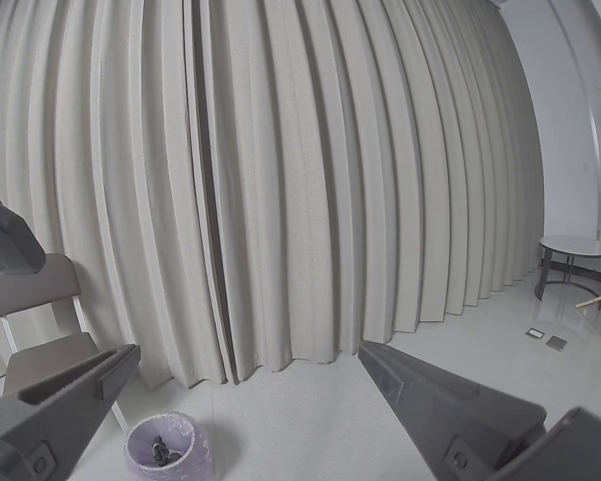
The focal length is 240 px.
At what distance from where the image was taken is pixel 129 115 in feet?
2.592

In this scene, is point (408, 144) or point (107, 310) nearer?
point (107, 310)

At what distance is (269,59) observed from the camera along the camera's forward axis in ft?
2.989

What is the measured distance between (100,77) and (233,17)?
0.683 meters

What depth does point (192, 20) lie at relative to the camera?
0.736m

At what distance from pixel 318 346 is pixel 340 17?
1699 millimetres

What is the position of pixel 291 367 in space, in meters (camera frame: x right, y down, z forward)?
(-0.027, 0.677, 1.202)

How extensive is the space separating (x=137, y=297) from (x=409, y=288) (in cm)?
140.8

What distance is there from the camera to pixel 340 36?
989 mm

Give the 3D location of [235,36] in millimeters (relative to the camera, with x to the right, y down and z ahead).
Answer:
(-253, -940, 849)

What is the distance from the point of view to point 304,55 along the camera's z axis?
2.984 ft

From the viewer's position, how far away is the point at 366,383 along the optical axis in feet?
3.477

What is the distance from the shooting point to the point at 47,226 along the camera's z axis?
67.8cm

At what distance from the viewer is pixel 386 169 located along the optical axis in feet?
3.714

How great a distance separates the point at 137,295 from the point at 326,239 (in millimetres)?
890

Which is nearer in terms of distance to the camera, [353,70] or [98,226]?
[98,226]

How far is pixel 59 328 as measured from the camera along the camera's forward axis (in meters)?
0.728

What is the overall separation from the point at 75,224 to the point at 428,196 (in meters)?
1.773

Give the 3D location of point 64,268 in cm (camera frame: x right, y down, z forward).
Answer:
(-94.6, 13.2, 66.4)

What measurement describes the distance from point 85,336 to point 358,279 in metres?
1.275

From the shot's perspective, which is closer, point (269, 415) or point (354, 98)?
point (269, 415)
